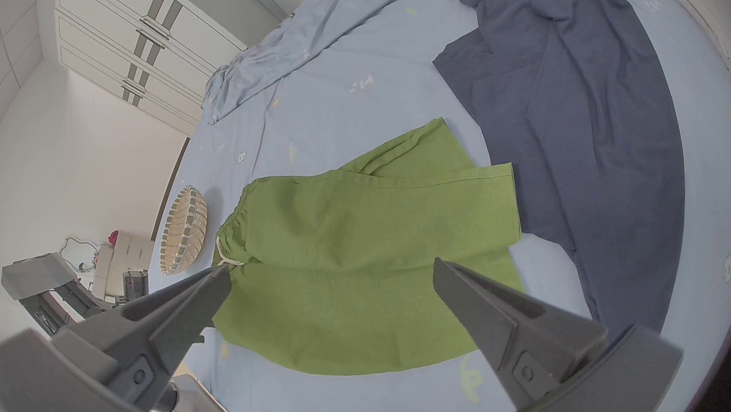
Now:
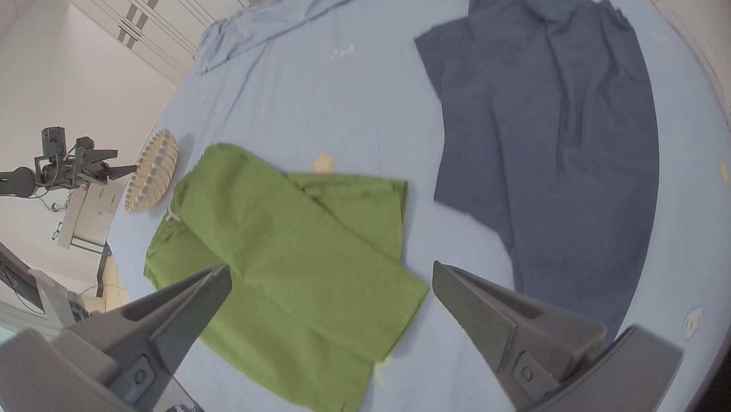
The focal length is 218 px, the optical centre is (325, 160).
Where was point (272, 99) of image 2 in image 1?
[298, 143]
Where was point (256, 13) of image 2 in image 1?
[257, 56]
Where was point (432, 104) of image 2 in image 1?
[470, 127]
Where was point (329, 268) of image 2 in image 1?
[404, 311]
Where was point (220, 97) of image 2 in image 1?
[240, 147]
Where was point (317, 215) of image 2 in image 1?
[380, 260]
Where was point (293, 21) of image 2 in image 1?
[299, 60]
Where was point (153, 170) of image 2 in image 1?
[186, 229]
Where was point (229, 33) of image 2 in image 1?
[234, 79]
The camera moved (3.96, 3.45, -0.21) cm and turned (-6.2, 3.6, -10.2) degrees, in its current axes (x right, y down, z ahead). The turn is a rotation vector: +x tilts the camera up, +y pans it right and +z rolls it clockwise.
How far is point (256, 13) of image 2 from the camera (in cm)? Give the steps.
Match in image 1: (257, 56)
Lens distortion: too large to triangulate
Estimated depth ≈ 69.9 cm
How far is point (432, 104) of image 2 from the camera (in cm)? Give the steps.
Match in image 1: (470, 127)
Lens distortion: too large to triangulate
Estimated depth ≈ 25.5 cm
